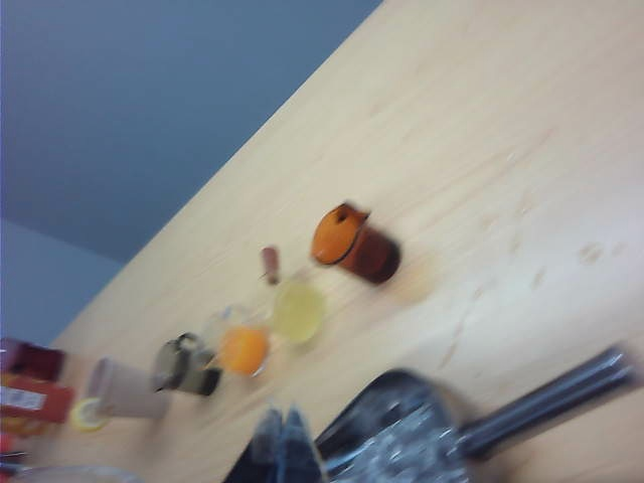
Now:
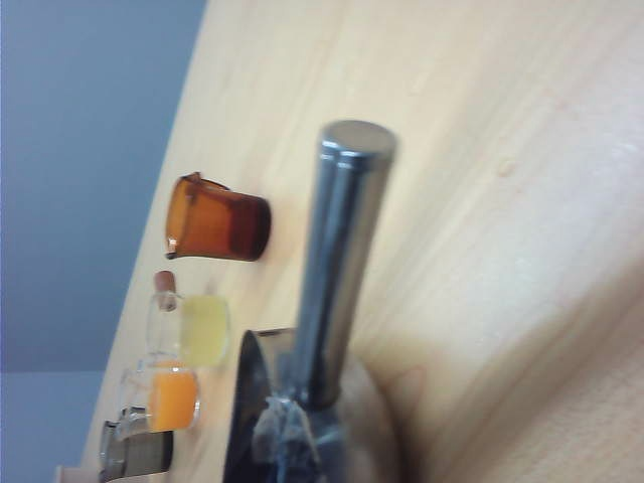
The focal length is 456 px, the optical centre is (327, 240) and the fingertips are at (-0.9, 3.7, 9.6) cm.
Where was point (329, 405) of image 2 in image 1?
[481, 460]
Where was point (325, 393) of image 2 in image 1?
[485, 454]
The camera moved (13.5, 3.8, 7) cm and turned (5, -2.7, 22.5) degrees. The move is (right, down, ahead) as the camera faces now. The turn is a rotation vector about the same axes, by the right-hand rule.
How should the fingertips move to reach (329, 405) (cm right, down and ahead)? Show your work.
Same point in image 1: (481, 460)
Lens distortion: small
With the camera's turn undone = (481, 460) rotated by (-5, 2.7, -22.5) degrees = (598, 429)
Parallax in x = 598 - 329 = 269 px
Pixels from centre = 598 - 327 = 271 px
Depth = (focal length * move right - pixels from centre * move ahead) / parallax = (456 * 13.5 - 271 * 7) / 269 = (6156 - 1897) / 269 = 4259 / 269 = 15.8 cm
Right of the camera = (x - centre x) * depth / focal length = (329 - 327) * 15.8 / 456 = 0.1 cm
Down from the camera = (y - centre y) * depth / focal length = (405 - 240) * 15.8 / 456 = 5.7 cm
From the fingertips = (right, down, depth) - fingertips = (0.1, 5.7, 15.8) - (-0.9, 3.7, 9.6) = (1.0, 2.0, 6.2) cm
Between the fingers? no
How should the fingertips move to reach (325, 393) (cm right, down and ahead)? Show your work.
Same point in image 1: (485, 454)
Lens distortion: small
With the camera's turn undone = (485, 454) rotated by (-5, 2.7, -22.5) degrees = (599, 421)
Parallax in x = 599 - 325 = 274 px
Pixels from centre = 599 - 327 = 272 px
Depth = (focal length * move right - pixels from centre * move ahead) / parallax = (456 * 13.5 - 272 * 7) / 274 = (6156 - 1904) / 274 = 4252 / 274 = 15.5 cm
Right of the camera = (x - centre x) * depth / focal length = (325 - 327) * 15.5 / 456 = -0.1 cm
Down from the camera = (y - centre y) * depth / focal length = (393 - 240) * 15.5 / 456 = 5.2 cm
From the fingertips = (right, down, depth) - fingertips = (-0.1, 5.2, 15.5) - (-0.9, 3.7, 9.6) = (0.8, 1.5, 5.9) cm
Between the fingers? no
